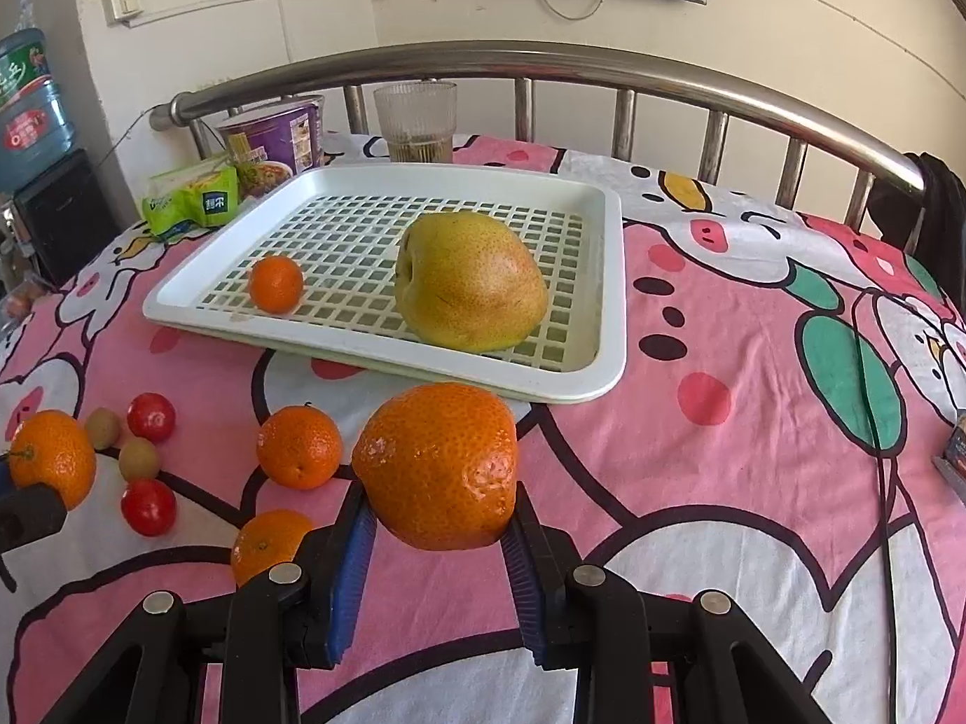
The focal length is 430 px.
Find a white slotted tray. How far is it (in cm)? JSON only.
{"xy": [339, 219], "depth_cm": 36.6}
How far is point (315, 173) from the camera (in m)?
0.401
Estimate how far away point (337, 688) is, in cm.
13.1
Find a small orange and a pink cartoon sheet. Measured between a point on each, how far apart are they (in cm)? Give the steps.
Small orange: pixel (300, 440), depth ~ 17.6 cm
Pink cartoon sheet: pixel (724, 465), depth ~ 17.8 cm
Offset across the image ~ 20.4 cm
Depth offset = 17.8 - 17.6 = 0.2 cm
Distance = sqrt(offset across the image**2 + depth offset**2) = sqrt(20.4**2 + 0.2**2) = 20.4 cm
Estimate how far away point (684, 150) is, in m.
1.201
